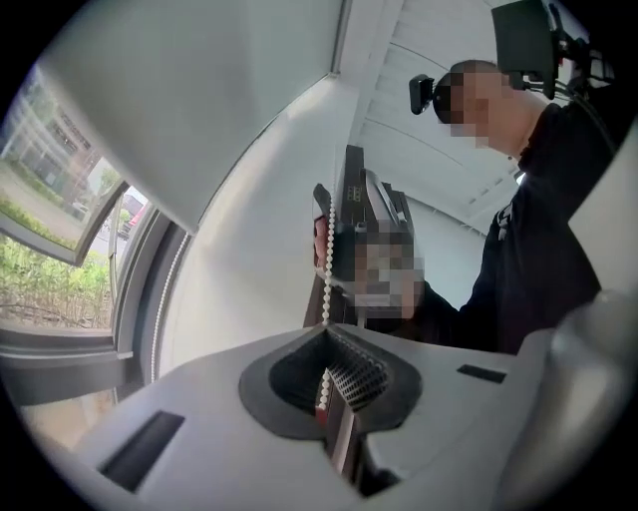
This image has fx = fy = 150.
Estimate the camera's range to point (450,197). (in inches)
59.1 in
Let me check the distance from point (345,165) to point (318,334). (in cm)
48.2 cm
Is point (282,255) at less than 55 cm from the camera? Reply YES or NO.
YES
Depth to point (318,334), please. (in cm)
9.1 cm
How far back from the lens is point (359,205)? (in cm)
37.6 cm
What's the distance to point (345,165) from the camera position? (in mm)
427 mm
